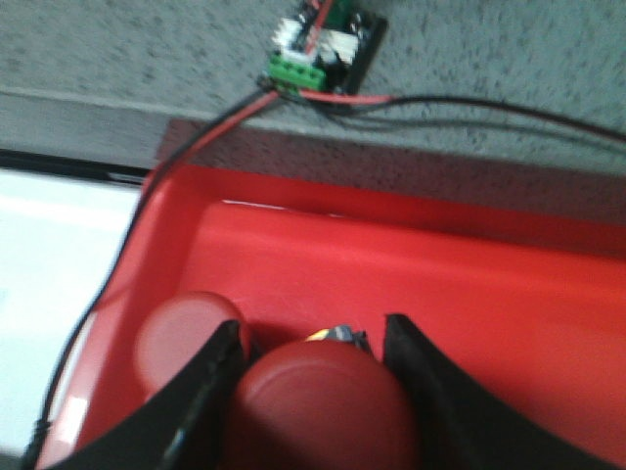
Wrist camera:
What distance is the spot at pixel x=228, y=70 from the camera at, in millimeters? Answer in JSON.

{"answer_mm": 190}

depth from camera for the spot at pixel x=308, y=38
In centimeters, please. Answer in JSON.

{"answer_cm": 17.5}

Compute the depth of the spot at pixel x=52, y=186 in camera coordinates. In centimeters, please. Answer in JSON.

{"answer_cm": 28.3}

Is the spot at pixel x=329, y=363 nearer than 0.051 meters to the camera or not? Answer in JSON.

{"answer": false}

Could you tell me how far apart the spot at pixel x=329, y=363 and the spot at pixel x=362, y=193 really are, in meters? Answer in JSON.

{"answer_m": 0.142}

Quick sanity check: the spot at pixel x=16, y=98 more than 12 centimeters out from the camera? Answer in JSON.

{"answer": true}

